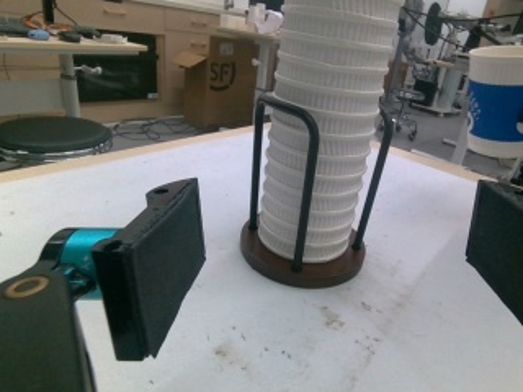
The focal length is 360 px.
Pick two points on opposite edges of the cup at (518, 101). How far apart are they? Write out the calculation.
Physical size ≈ 10.2 cm
Endpoints: (517, 158), (520, 47)
Size in the image = √((520 - 517)² + (158 - 47)²) = 111 px
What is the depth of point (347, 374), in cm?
20.0
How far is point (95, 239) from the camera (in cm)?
7.8
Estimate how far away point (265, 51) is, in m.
2.187
